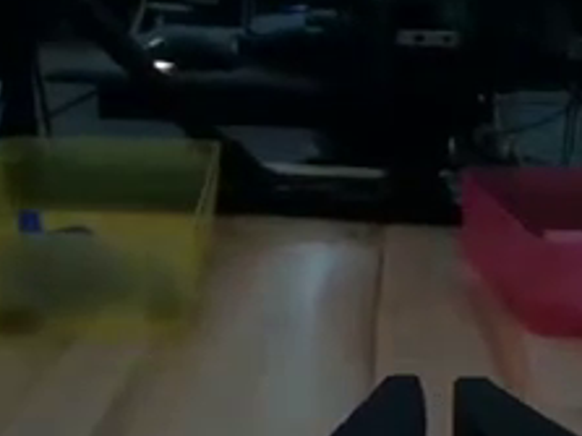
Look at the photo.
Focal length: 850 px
<question>How far is it from pixel (301, 197) over to pixel (249, 419)? In inches, please. Roughly is fine. Just the number.</question>
<answer>14</answer>
<question>Find the distance between pixel (408, 416) and the camera. In inches, please. Roughly is fine. Just the number.</question>
<answer>3</answer>
<question>Depth check: is pixel (447, 249) in front of pixel (129, 374) from the camera's point of view? Reply YES or NO.</question>
<answer>NO</answer>
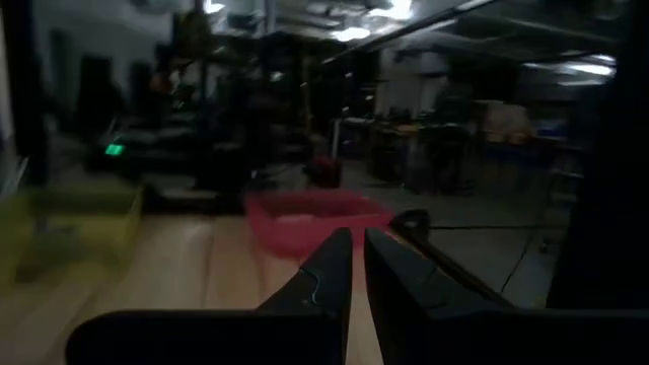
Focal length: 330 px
<question>How far is it from pixel (158, 148) over to pixel (368, 96)? In inches, please. Roughly is fine. Just the number.</question>
<answer>183</answer>
<question>Find the distance between pixel (158, 148) and the camera. In inches, please. Roughly is fine. Just the number.</question>
<answer>41</answer>
<question>Depth check: is pixel (408, 22) in front of pixel (181, 305) from the camera's point of view? Reply YES or NO.</question>
<answer>NO</answer>
